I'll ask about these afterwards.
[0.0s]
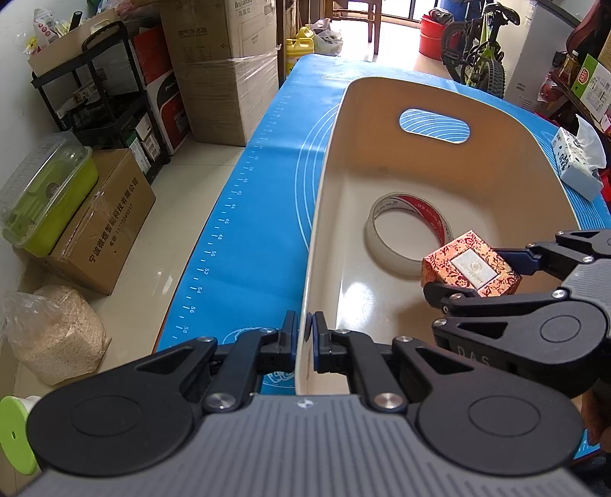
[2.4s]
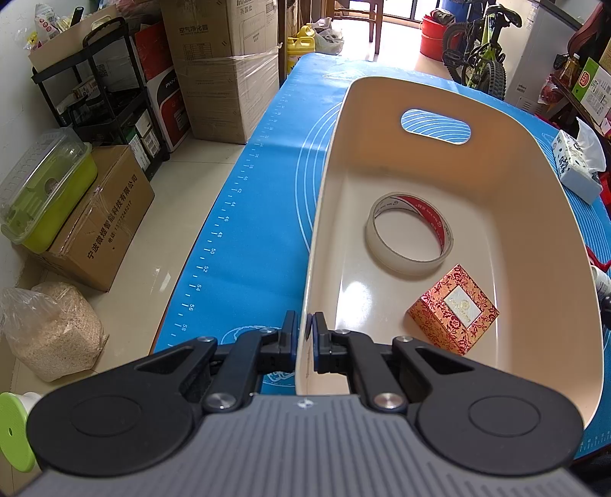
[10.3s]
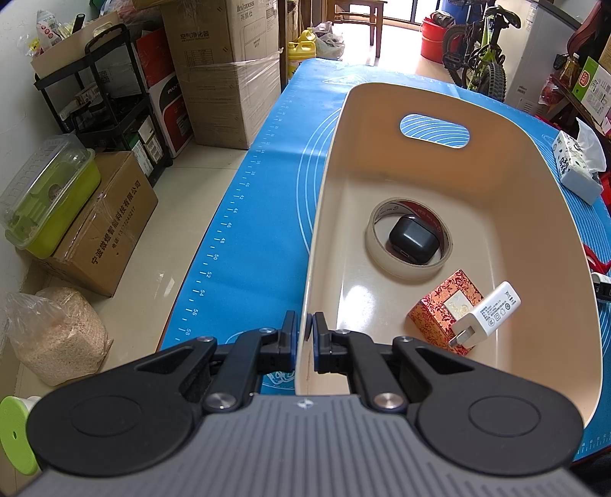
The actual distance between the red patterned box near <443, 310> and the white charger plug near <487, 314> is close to 0.042 meters.
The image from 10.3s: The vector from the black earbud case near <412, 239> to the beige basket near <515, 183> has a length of 0.136 meters.
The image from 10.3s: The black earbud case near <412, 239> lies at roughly 0.250 meters from the camera.
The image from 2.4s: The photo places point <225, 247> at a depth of 0.263 meters.
